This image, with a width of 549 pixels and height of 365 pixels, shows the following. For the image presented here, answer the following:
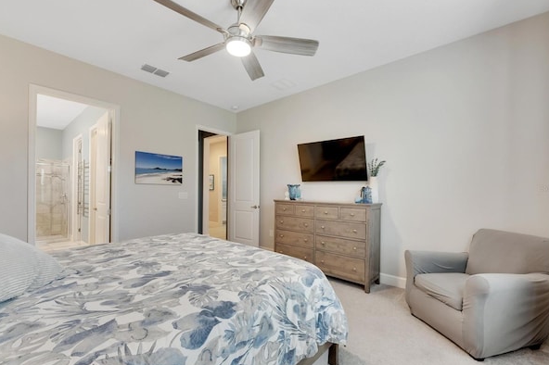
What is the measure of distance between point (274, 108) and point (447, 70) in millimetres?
2618

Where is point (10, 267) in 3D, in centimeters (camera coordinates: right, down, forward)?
(-115, 37, 105)

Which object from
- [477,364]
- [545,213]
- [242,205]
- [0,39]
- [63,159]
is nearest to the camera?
[477,364]

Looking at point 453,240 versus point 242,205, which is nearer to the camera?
point 453,240

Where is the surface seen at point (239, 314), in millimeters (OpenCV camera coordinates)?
(-147, 565, 1011)

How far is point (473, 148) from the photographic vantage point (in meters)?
2.54

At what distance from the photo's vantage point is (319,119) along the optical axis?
12.6ft

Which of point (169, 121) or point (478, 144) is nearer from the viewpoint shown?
point (478, 144)

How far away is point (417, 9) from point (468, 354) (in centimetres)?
287

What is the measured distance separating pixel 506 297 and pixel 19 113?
4809 millimetres

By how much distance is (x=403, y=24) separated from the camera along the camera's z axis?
2382 mm

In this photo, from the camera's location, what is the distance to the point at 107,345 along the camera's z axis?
2.43ft

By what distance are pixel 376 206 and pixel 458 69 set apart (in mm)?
1756

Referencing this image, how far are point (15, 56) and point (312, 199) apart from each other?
3.96 metres

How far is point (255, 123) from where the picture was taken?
4.75 metres

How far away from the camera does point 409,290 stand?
7.69ft

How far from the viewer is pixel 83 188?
198 inches

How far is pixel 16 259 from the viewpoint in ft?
3.59

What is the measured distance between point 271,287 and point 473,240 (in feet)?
7.73

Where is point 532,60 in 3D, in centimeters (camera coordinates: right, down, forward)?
(244, -115, 227)

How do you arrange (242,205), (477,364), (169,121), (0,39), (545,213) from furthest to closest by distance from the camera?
(242,205) → (169,121) → (0,39) → (545,213) → (477,364)

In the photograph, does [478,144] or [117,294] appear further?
[478,144]

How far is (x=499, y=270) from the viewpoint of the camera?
2.08 meters
